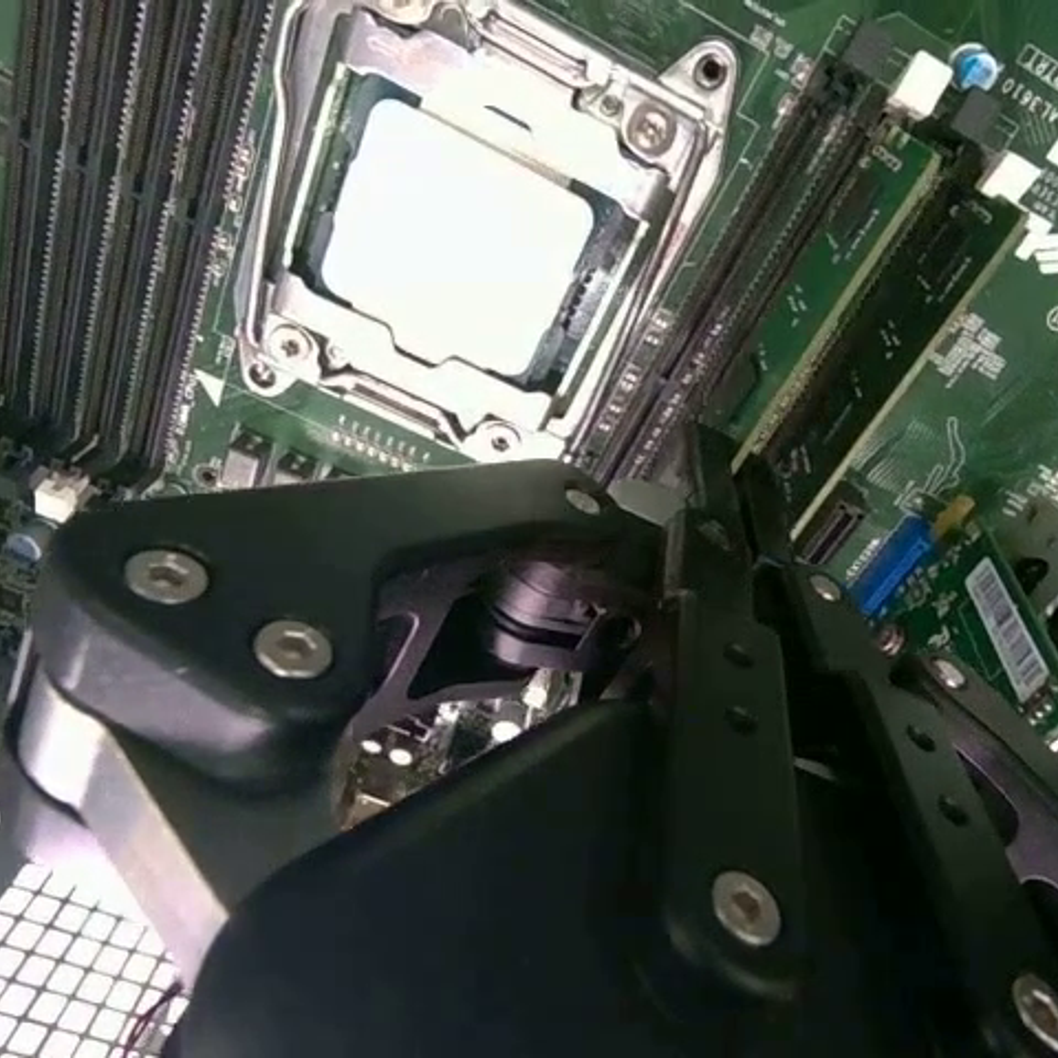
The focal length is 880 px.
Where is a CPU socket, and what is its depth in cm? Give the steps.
Pixel: (483, 199)
Opposite edges: (265, 191), (675, 263)
Apparent size = √((675 - 265)² + (263 - 191)²) = 416 px
Real size ≈ 7.8 cm
Depth = focal length × real size / apparent size = 880 × 7.8 / 416 = 16.5 cm
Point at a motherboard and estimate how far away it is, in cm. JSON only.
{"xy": [933, 243], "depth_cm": 15.5}
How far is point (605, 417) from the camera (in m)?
0.186
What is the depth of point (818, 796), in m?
0.089
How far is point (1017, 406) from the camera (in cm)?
18.2
